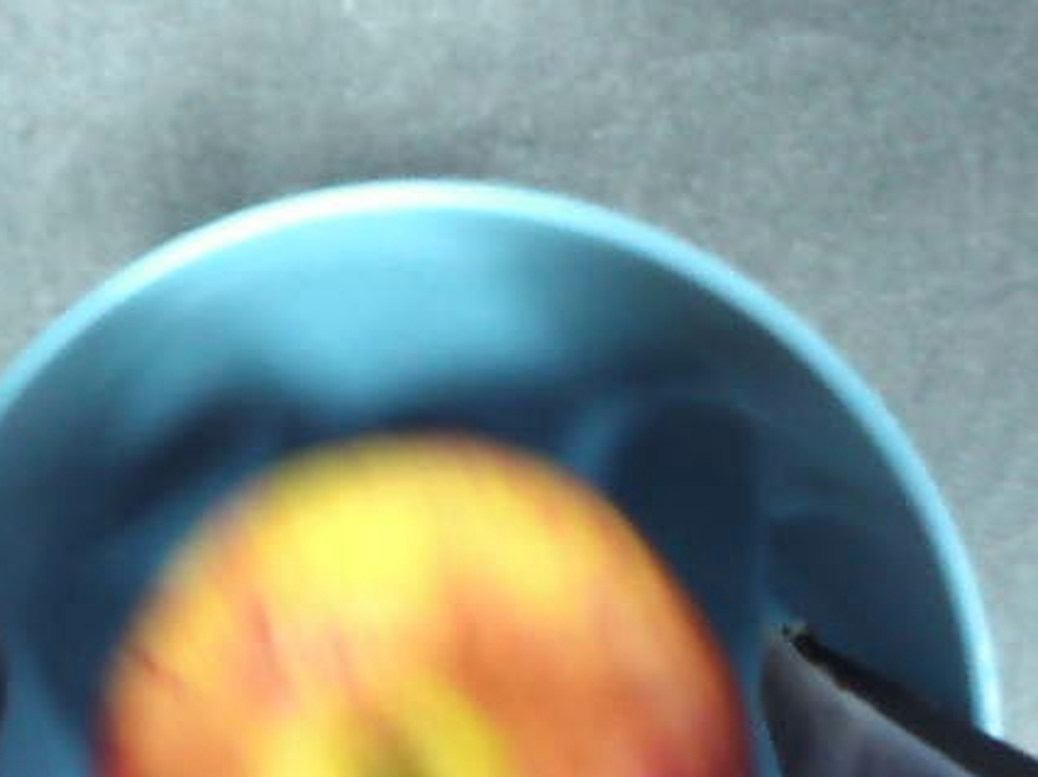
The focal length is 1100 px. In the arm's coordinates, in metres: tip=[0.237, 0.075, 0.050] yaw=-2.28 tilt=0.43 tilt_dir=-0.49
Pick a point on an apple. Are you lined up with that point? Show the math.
Apple: at (423, 739)
Where the gripper would land: (397, 656)
Gap right in the picture ≈ 0.005 m
Gap up in the picture ≈ -0.005 m
Picture right, in the arm's axes = (cos(yaw), sin(yaw)) = (cos(-2.28), sin(-2.28)) = (-0.651, -0.759)
Picture up, in the arm's axes = (-sin(yaw), cos(yaw)) = (0.759, -0.651)
Move = gap right * picture right + gap up * picture up = 0.005 * (-0.651, -0.759) + (-0.005) * (0.759, -0.651) = (-0.007, -0.001) m
Goal = tip + move = (0.237, 0.075) + (-0.007, -0.001) = (0.230, 0.074) m
Distance to move = sqrt((-0.007)^2 + (-0.001)^2) = 0.007 m
Lined up (within 0.02 m)? 0.007 < 0.02, so yes
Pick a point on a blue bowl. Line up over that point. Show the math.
Blue bowl: at (401, 291)
Where the gripper would land: (397, 656)
Gap right in the picture ≈ 0.000 m
Gap up in the picture ≈ 0.045 m
Picture right, in the arm's axes = (cos(yaw), sin(yaw)) = (cos(-2.28), sin(-2.28)) = (-0.651, -0.759)
Picture up, in the arm's axes = (-sin(yaw), cos(yaw)) = (0.759, -0.651)
Move = gap right * picture right + gap up * picture up = 0.000 * (-0.651, -0.759) + 0.045 * (0.759, -0.651) = (0.034, -0.029) m
Goal = tip + move = (0.237, 0.075) + (0.034, -0.029) = (0.271, 0.046) m
Distance to move = sqrt(0.034^2 + (-0.029)^2) = 0.045 m
Already lined up (within 0.02 m)? 0.045 >= 0.02, so no
